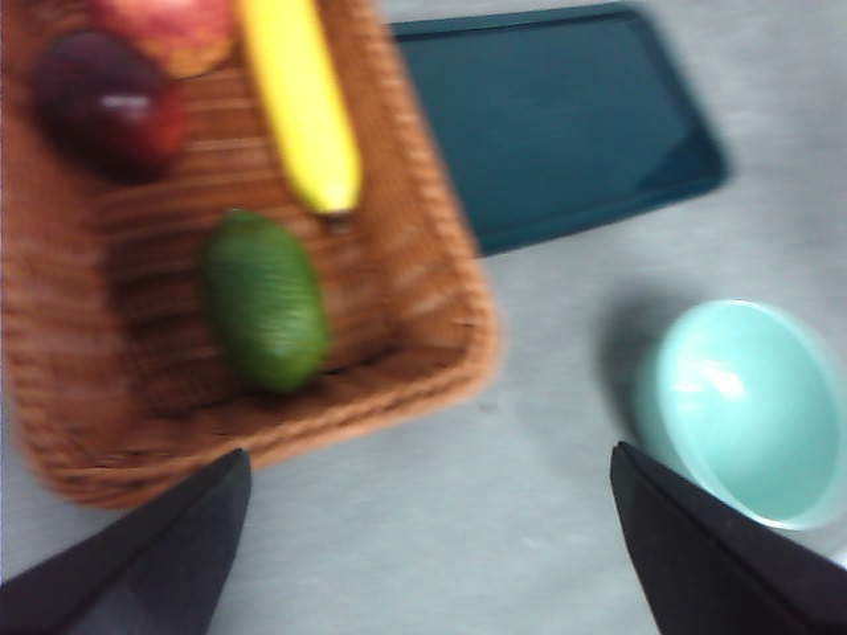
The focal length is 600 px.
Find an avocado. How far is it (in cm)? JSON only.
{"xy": [265, 302], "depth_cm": 25.9}
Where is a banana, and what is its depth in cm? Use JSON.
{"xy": [302, 99], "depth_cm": 30.3}
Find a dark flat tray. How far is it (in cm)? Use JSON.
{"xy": [555, 119], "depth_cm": 40.5}
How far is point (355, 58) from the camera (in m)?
0.33
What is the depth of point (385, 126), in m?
0.31
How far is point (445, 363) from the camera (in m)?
0.28
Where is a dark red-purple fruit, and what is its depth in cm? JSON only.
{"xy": [107, 102], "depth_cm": 25.4}
